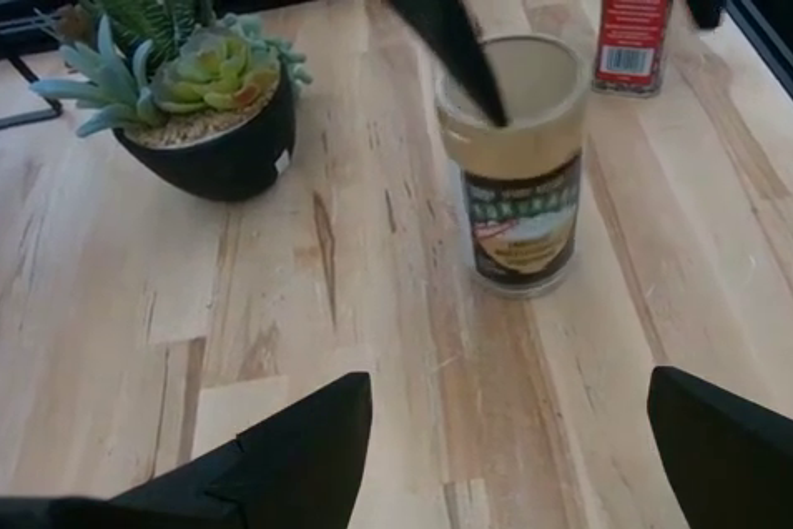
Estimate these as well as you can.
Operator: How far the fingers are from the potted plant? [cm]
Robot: ~26.5 centimeters
